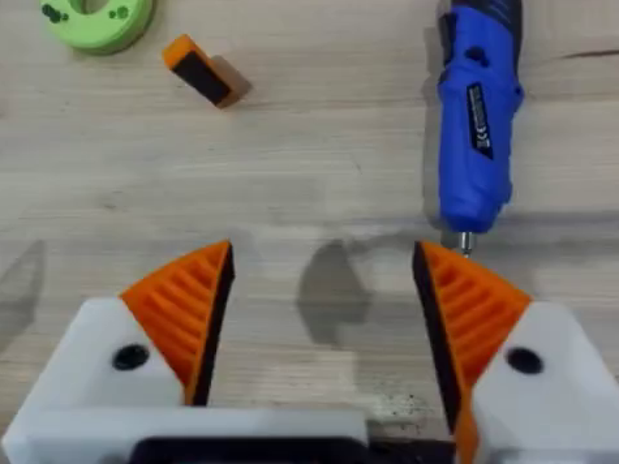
what depth is the blue screwdriver seen at <476, 121> at
Use metres.
0.306

Under 0.2 m from the camera, the point at <50, 142>?
nope

Checking: how far is the point at <4, 309> from the blue screwdriver seen at <476, 121> in metres?
0.402

How far into the scene is the point at <86, 60>, counting from the camera in metres?
0.395

Between the point at <86, 60> and the point at <50, 142>, how far is it in metres?
0.075

Is the point at <57, 102> more than 0.2 m from where the picture was taken?
yep

Where along the depth axis is the point at <4, 309>, counting from the camera in metres?
0.405

